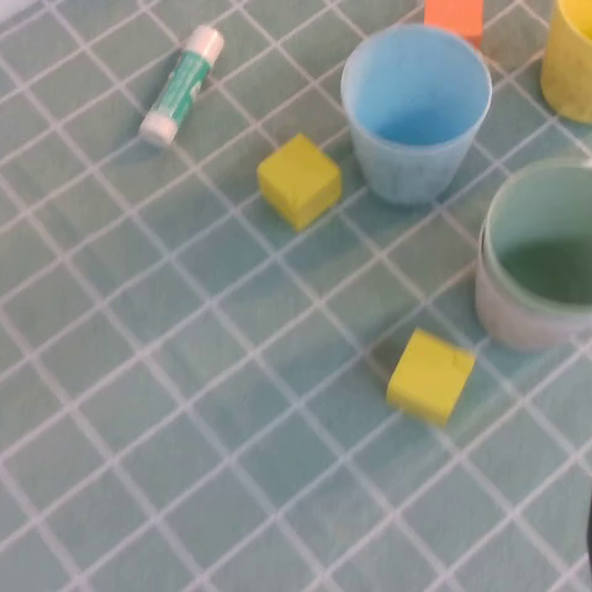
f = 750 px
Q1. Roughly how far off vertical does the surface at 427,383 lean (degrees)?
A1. 90

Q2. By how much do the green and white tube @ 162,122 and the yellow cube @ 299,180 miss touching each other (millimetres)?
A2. 67

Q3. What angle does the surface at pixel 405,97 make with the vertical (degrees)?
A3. 7

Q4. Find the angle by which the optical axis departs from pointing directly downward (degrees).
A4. 22

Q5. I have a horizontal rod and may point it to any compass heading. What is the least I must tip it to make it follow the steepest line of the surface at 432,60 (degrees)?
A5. 78

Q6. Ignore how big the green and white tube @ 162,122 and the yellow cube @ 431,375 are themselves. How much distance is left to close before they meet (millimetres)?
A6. 194

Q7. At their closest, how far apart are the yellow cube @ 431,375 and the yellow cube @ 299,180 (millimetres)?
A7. 96

